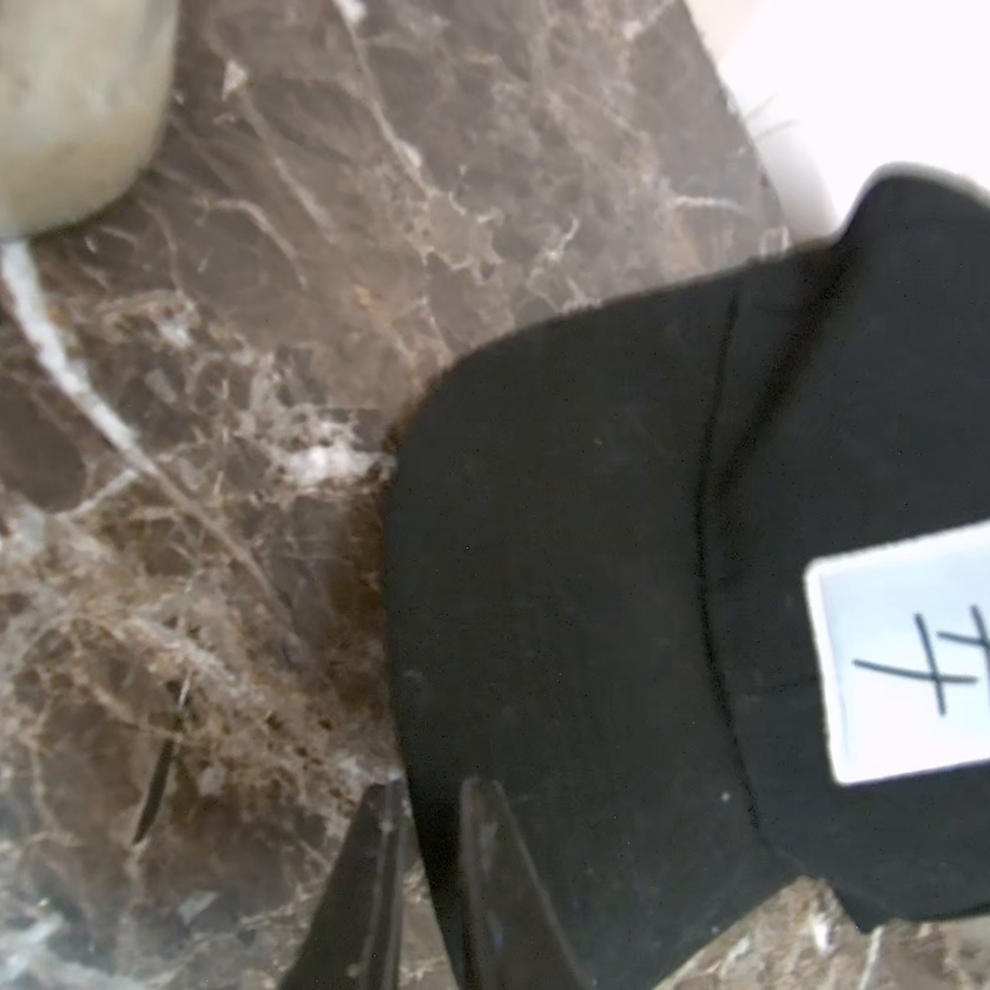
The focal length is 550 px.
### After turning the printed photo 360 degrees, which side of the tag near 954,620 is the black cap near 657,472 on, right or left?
Left.

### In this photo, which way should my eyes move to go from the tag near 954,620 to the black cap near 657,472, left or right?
Left.

